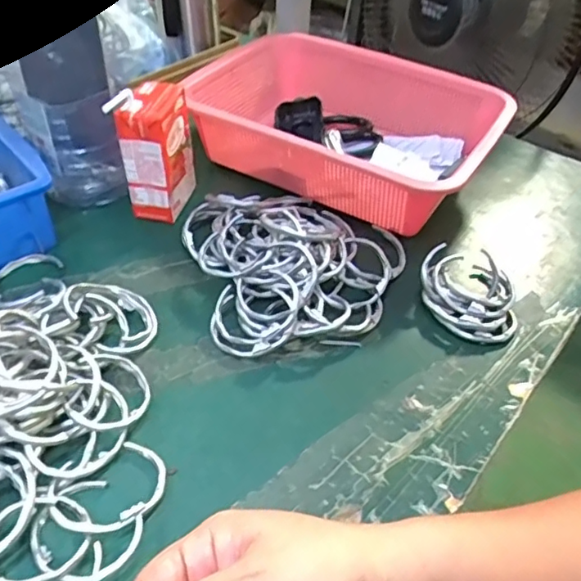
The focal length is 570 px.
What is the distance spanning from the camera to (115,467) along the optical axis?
1.176 feet

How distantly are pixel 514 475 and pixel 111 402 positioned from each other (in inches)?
41.80

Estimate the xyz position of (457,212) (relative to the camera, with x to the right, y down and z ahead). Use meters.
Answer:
(0.166, -0.078, 0.567)

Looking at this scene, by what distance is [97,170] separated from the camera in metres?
0.551

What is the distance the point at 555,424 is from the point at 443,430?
3.301 ft

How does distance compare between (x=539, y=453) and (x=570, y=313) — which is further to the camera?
(x=539, y=453)

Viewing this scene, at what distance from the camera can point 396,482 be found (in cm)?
36.2

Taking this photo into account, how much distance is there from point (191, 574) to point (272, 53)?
57.0 cm

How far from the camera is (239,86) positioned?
638 mm

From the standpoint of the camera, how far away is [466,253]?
527mm

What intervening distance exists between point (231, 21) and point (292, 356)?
2.079 metres

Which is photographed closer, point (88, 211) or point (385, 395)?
point (385, 395)

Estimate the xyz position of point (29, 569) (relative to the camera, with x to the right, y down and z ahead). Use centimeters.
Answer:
(-14.2, 15.2, 31.1)

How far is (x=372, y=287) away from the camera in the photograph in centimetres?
46.2

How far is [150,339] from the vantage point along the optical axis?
0.434 metres

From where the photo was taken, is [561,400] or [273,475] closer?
[273,475]

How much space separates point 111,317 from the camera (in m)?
0.437

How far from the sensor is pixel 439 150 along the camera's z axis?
589mm

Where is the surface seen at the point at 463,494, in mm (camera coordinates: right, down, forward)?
(109, 129, 360)

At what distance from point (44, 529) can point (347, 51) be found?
1.851 ft

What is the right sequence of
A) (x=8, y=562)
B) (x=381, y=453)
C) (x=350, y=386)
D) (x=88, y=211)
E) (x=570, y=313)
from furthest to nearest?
(x=88, y=211) → (x=570, y=313) → (x=350, y=386) → (x=381, y=453) → (x=8, y=562)

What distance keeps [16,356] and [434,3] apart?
66.2 cm

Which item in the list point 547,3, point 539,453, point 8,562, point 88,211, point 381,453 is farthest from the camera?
point 539,453
